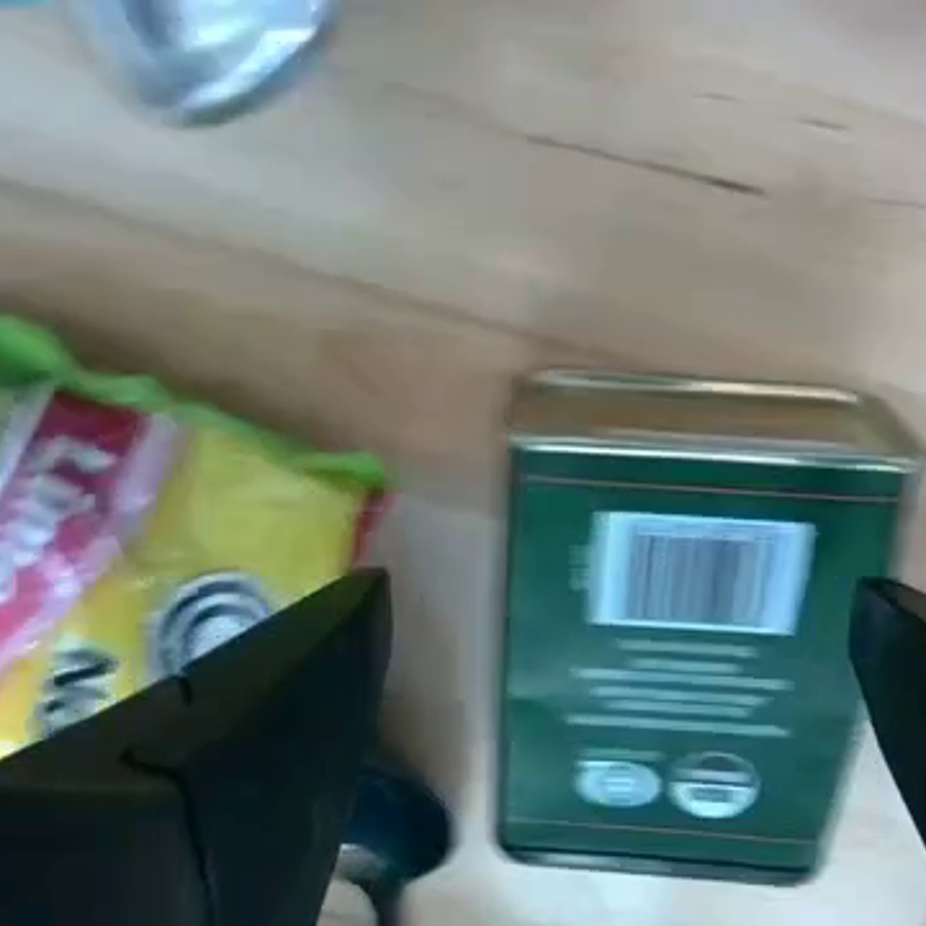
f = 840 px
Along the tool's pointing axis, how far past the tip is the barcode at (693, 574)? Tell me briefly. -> Approx. 1.4 centimeters.
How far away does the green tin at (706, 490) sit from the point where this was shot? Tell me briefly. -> I'd estimate 11.7 centimeters.
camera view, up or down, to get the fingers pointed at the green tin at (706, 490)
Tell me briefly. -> Looks like up.
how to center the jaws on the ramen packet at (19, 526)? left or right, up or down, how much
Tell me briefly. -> The move is 9.1 centimeters to the left and 0.3 centimeters up.
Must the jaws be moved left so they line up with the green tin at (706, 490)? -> Nope
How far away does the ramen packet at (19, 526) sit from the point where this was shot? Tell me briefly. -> 12.7 centimeters or so.
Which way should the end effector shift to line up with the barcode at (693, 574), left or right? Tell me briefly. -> Going by the photo, right.
